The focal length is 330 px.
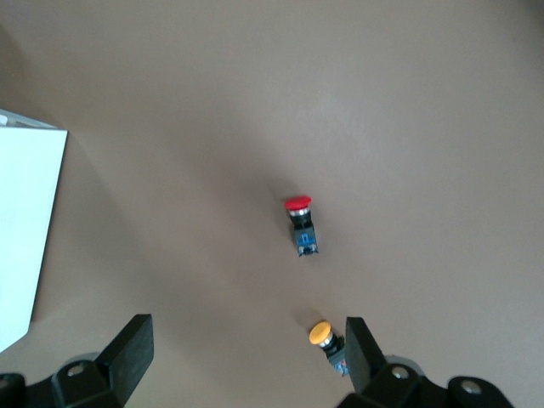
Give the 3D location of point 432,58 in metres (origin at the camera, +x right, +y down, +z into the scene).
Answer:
(0.208, -0.194, 0.429)

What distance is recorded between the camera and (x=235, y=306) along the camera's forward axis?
0.521 m

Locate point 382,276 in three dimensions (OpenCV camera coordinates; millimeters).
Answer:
(162, 107, 492)

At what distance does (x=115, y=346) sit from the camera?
121 mm

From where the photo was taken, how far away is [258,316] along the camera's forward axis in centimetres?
52.1

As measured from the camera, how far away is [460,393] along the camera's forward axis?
0.094 m

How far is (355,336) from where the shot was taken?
0.128 metres

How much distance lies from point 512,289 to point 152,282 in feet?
1.797

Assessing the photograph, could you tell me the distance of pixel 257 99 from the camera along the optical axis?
45.6 centimetres

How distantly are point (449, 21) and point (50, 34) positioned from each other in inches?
21.35

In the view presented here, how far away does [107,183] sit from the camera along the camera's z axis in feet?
1.630

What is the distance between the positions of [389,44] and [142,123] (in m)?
0.358

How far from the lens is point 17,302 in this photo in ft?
1.633

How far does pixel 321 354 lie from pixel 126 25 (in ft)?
1.860

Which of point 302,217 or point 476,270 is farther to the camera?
point 476,270

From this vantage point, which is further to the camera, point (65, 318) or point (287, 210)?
point (65, 318)

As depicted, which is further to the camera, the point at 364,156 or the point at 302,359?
the point at 302,359

